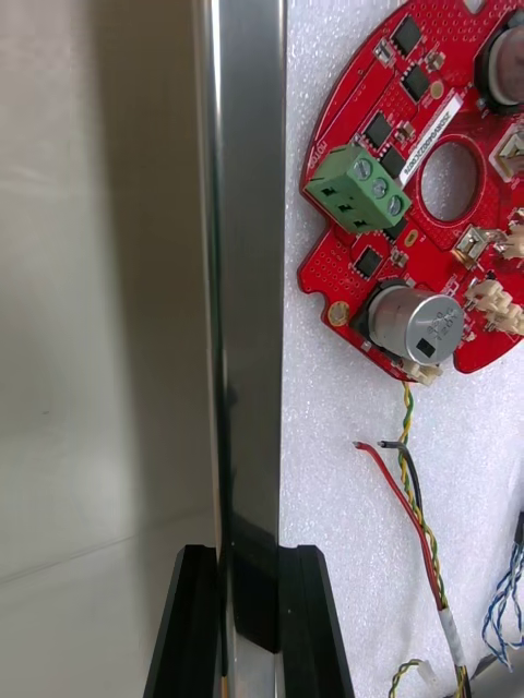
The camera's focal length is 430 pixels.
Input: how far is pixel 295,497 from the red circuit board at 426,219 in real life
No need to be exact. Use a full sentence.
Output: The direct distance between the red circuit board at 426,219 and pixel 295,497 works out to 10 cm.
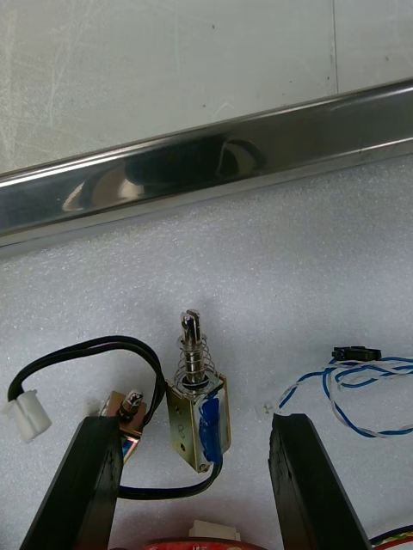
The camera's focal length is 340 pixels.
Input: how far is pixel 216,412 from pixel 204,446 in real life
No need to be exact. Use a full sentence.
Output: The direct distance between pixel 204,446 and pixel 216,412 works out to 1 cm.
